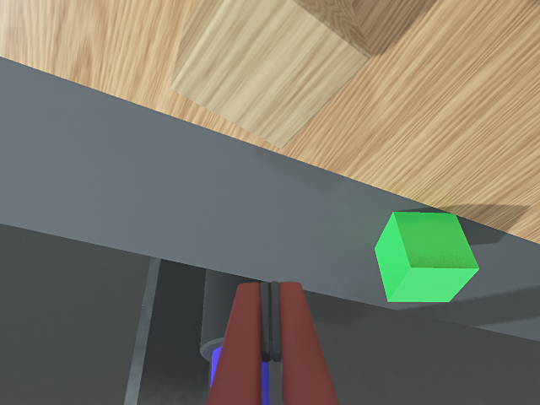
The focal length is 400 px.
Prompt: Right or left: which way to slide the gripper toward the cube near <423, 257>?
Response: right

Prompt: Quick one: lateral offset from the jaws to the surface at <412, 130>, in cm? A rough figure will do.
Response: right 9 centimeters

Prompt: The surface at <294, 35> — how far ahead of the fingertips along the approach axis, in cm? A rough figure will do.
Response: approx. 7 centimeters

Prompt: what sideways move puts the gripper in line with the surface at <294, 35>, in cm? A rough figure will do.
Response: right 1 centimeter

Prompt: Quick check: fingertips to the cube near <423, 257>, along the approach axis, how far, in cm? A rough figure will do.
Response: approx. 9 centimeters

